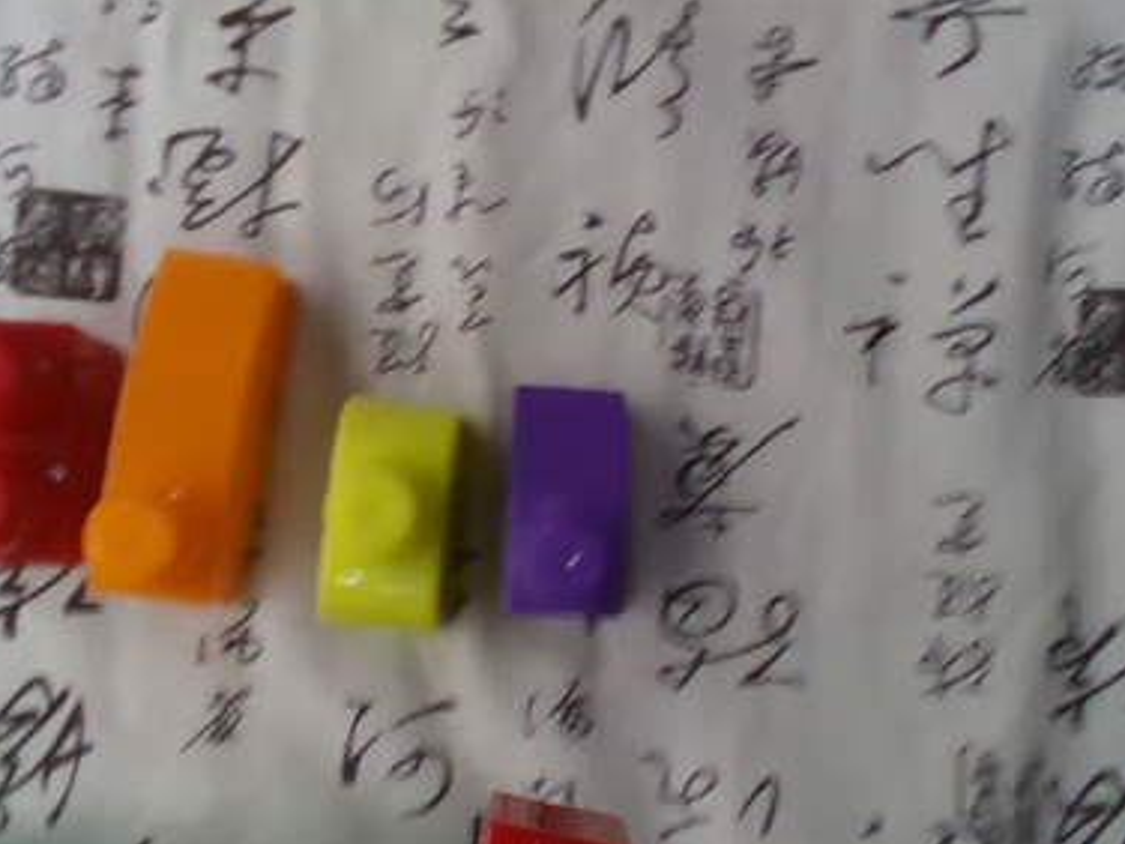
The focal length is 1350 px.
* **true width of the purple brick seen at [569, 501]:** 3 cm.
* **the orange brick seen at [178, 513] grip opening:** 4 cm.
